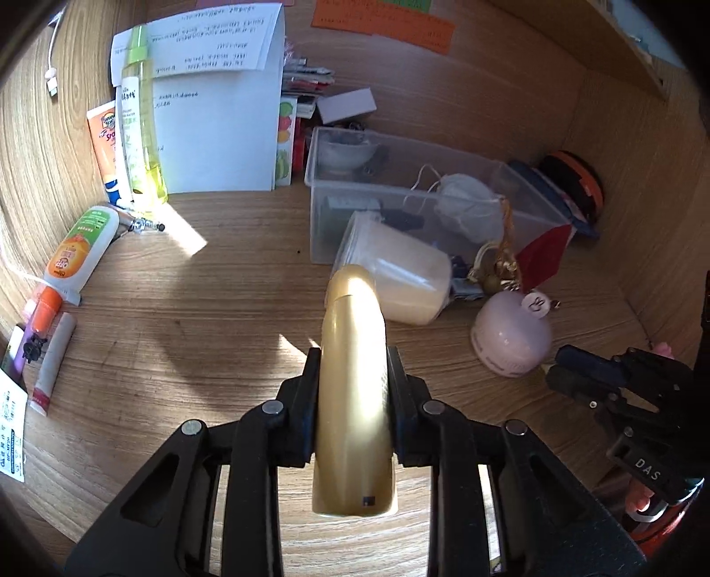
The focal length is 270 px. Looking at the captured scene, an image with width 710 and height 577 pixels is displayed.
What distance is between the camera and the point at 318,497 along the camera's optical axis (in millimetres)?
67

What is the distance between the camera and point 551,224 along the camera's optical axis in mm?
196

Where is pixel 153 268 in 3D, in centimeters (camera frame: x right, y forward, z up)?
(-17.0, 18.4, 1.7)

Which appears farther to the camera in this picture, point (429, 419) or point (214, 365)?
point (214, 365)

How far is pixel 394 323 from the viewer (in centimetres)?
18.8

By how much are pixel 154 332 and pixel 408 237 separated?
179mm

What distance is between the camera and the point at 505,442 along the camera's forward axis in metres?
0.061

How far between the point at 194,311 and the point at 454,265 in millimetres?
198

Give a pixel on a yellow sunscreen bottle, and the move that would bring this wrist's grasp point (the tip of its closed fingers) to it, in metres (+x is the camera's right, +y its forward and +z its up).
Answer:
(352,386), offset (0.000, -0.045, 0.003)

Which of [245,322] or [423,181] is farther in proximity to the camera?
[423,181]

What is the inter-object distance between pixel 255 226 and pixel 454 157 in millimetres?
253

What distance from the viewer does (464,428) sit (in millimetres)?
69

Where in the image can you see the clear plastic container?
(524, 187)

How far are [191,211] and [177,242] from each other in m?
0.055

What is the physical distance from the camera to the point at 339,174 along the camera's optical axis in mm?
327

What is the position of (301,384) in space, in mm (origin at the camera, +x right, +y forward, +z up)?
(-19, 91, -34)

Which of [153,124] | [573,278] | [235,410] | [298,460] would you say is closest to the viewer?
[298,460]

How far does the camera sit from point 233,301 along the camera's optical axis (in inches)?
7.00

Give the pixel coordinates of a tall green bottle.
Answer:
(140, 129)

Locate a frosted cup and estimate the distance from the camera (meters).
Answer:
(394, 270), 0.148 meters

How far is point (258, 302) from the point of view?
0.182m
